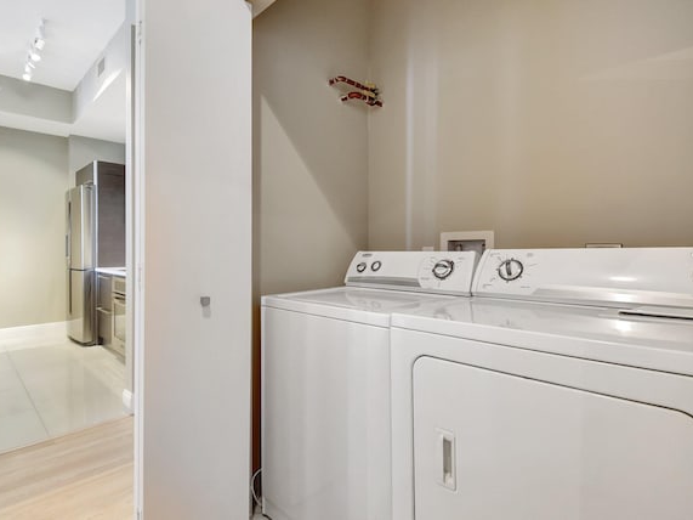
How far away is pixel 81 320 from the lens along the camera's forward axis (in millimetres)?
4127

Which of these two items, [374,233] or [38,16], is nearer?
[374,233]

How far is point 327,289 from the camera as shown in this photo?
5.46ft

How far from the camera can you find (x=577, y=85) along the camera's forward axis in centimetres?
140

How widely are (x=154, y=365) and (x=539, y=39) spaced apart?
6.12 ft

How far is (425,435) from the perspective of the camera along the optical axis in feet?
2.93

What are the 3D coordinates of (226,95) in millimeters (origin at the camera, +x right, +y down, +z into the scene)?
(-423, -582, 1318)

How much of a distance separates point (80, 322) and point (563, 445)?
485 centimetres

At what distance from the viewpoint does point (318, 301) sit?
127 centimetres

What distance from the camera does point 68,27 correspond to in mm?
2898

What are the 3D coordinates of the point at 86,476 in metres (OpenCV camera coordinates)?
(-1.21, 1.01, 1.76)

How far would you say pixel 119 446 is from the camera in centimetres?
206

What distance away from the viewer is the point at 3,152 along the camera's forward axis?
429 cm

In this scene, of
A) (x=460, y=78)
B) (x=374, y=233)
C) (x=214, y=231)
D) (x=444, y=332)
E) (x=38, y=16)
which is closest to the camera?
(x=444, y=332)

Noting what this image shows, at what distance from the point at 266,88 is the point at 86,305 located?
3.75 metres

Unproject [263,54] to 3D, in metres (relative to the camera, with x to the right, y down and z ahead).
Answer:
(-0.34, -0.86, 1.56)

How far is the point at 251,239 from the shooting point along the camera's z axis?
145 centimetres

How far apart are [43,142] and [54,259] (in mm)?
1405

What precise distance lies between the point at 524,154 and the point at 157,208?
1412 millimetres

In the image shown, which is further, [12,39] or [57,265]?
[57,265]

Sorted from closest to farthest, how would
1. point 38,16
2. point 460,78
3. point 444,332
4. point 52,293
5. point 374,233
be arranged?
1. point 444,332
2. point 460,78
3. point 374,233
4. point 38,16
5. point 52,293

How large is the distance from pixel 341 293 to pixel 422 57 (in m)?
1.27

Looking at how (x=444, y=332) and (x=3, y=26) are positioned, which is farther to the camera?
(x=3, y=26)
